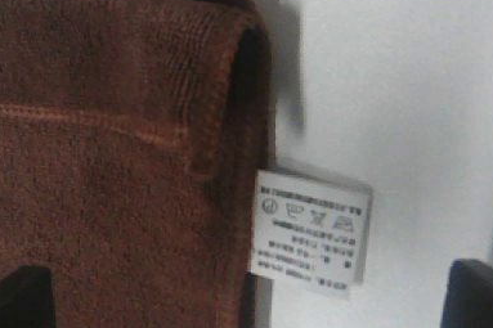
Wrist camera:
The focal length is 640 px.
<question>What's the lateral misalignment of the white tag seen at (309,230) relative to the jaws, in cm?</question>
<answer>right: 1.4 centimeters</answer>
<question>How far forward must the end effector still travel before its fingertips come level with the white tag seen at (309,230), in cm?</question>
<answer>about 2.0 centimeters</answer>
